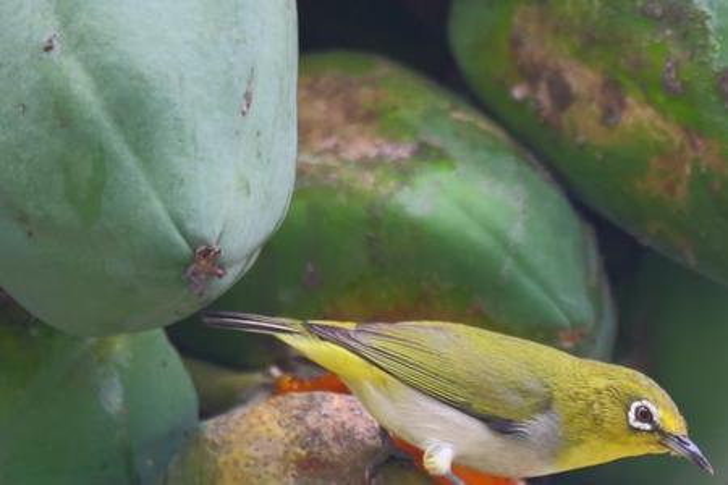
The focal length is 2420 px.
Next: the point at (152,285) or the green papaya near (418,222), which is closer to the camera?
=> the point at (152,285)
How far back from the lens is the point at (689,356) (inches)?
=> approximately 23.4 inches
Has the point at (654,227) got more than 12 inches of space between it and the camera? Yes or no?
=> yes
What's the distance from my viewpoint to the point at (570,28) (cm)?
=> approximately 57.1 centimeters
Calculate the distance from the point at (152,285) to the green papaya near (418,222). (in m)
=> approximately 0.110 meters
